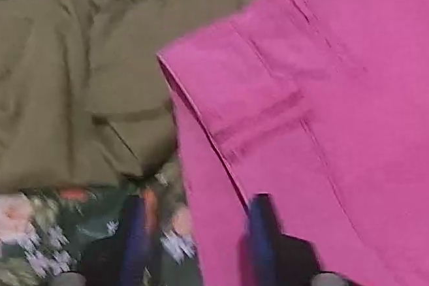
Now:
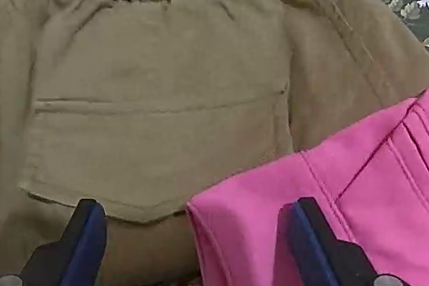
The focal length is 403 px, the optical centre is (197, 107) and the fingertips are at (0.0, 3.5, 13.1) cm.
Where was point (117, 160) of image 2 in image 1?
[144, 83]
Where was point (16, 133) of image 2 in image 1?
[82, 83]
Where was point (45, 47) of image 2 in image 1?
[93, 33]
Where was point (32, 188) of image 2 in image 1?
[95, 110]
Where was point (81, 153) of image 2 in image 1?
[124, 88]
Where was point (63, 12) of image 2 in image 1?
[101, 12]
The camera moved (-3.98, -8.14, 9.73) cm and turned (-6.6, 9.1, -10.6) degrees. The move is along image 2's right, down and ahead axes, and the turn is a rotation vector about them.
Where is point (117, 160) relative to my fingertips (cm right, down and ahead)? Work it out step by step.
Same point in image 1: (144, 83)
Lens distortion: small
Without the rotation = (144, 83) rotated by (6.6, -9.1, 10.6) degrees = (86, 18)
Disparity in y = 18 - 160 = -142 px
Pixels from centre = 18 - 107 = -89 px
Depth = (focal length · move down - pixels from centre · move ahead) / disparity = (403 · (-8.14) - (-89) · 9.73) / (-142) = (-3280.42 - (-865.97)) / (-142) = -2414.45 / (-142) = 17.0 cm
Right of the camera = (x - centre x) · depth / focal length = (117 - 197) · 17.0 / 403 = -3.4 cm
Down from the camera = (y - centre y) · depth / focal length = (160 - 107) · 17.0 / 403 = 2.2 cm
Offset = (right, down, depth) - fingertips = (-3.4, 2.2, 17.0) - (0.0, 3.5, 13.1) = (-3.4, -1.3, 3.9) cm
Would the fingertips close on that exact spot? no
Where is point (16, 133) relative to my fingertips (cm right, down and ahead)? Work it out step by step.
Same point in image 1: (82, 83)
Lens distortion: noticeable, but triangulation still works here
Without the rotation = (82, 83) rotated by (6.6, -9.1, 10.6) degrees = (18, 4)
Disparity in y = 4 - 133 = -129 px
Pixels from centre = 4 - 107 = -103 px
Depth = (focal length · move down - pixels from centre · move ahead) / disparity = (403 · (-8.14) - (-103) · 9.73) / (-129) = (-3280.42 - (-1002.19)) / (-129) = -2278.23 / (-129) = 17.7 cm
Right of the camera ≈ -8.6 cm
Down from the camera ≈ 1.3 cm
Offset = (right, down, depth) - fingertips = (-8.6, 1.3, 17.7) - (0.0, 3.5, 13.1) = (-8.6, -2.2, 4.6) cm
Would the fingertips close on that exact spot? no
